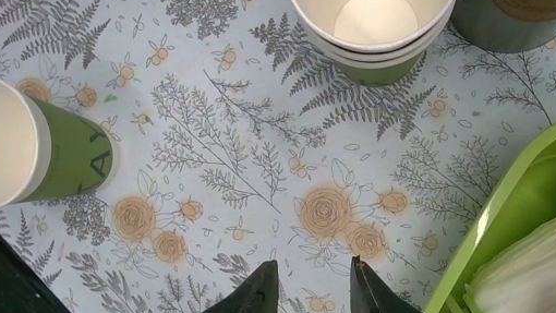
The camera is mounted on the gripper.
[request] I need to know whether the open-topped paper cup seen at (369, 0) is less than 35 cm from the hand's fingertips.
[reply] Yes.
